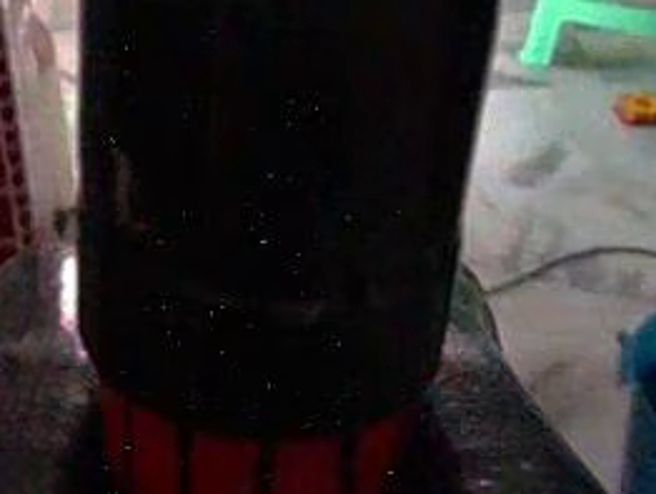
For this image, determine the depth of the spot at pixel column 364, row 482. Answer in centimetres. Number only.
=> 6.5
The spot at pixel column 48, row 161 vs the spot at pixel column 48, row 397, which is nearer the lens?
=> spot at pixel column 48, row 397
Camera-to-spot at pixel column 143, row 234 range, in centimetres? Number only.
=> 5.7
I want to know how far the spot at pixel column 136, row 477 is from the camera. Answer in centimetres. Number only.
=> 6.4
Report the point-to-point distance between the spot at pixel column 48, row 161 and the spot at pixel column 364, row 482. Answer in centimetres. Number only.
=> 86.0
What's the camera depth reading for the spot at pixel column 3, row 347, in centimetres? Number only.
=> 7.2
